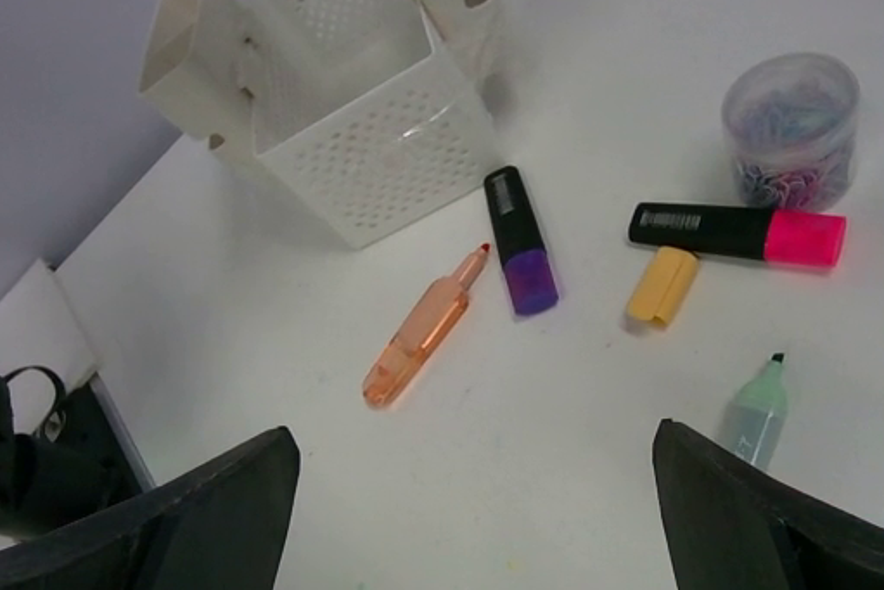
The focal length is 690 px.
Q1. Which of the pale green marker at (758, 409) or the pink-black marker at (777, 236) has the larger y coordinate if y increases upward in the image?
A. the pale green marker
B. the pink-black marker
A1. B. the pink-black marker

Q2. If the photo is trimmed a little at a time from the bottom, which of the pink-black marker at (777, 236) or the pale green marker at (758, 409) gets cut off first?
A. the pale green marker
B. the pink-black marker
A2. A. the pale green marker

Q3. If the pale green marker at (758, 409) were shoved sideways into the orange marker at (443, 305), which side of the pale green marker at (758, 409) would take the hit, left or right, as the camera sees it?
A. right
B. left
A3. B. left

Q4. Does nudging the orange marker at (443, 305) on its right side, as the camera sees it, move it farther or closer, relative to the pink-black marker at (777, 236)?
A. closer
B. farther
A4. B. farther

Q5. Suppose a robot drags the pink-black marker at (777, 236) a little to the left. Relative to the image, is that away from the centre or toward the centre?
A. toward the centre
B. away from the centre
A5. A. toward the centre

